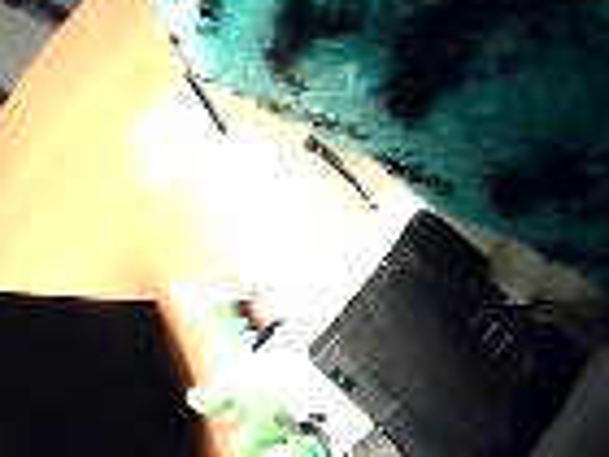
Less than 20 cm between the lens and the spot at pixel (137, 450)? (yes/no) No.
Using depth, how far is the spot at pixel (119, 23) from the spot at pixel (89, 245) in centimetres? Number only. 53.6
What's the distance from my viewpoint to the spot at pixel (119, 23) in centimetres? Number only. 61.7
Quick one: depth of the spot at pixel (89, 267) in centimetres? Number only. 48.4
